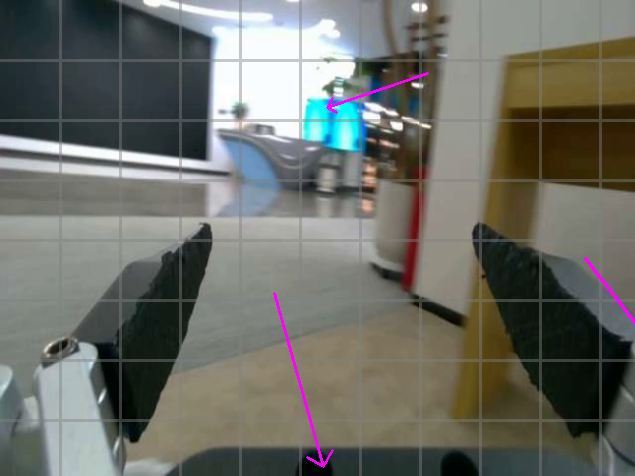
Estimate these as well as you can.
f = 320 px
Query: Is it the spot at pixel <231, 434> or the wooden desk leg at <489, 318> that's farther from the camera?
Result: The wooden desk leg at <489, 318>.
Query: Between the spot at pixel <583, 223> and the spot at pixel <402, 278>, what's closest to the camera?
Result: The spot at pixel <583, 223>.
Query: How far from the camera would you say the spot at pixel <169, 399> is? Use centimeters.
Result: Roughly 83.3 cm.
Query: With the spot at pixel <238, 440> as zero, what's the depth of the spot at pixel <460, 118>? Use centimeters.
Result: Roughly 74.9 cm.
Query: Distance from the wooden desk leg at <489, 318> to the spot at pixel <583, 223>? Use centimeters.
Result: Roughly 61.4 cm.
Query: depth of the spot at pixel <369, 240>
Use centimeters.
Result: Roughly 310.8 cm.
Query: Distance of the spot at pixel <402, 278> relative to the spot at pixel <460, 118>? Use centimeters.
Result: Roughly 74.6 cm.
